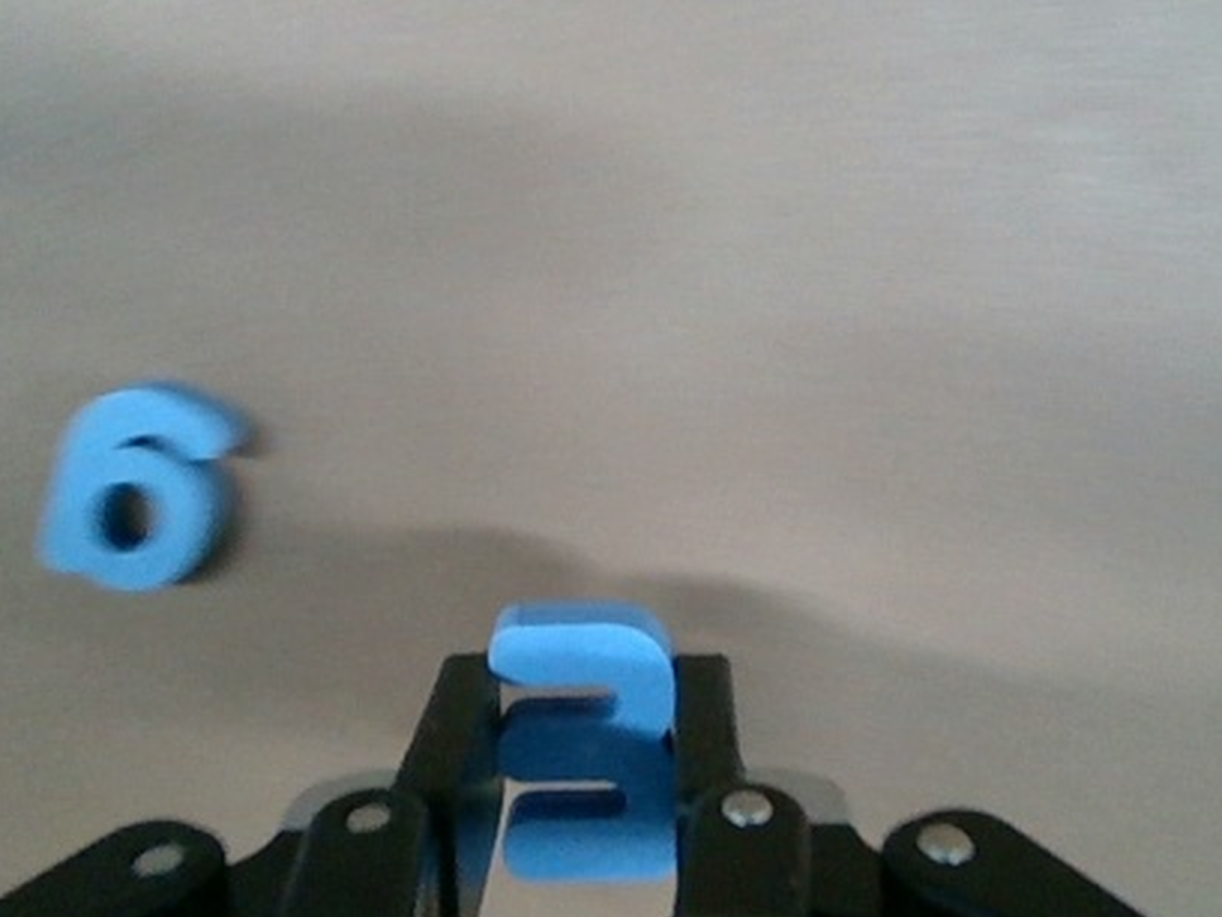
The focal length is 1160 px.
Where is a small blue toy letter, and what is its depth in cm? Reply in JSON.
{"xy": [139, 492], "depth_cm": 18.6}
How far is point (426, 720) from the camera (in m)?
0.139
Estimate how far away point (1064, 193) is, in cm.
17.9
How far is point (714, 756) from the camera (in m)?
0.130
